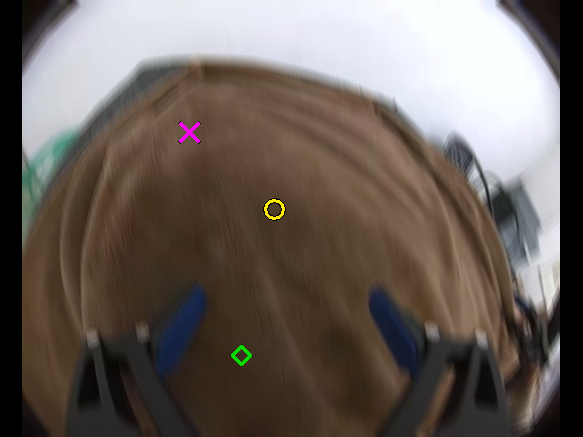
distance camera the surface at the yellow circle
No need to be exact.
Around 14 cm.
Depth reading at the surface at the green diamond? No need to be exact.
Somewhere near 9 cm.
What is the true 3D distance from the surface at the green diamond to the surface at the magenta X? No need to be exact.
About 19 cm.
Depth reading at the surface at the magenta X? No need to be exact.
Looks like 16 cm.
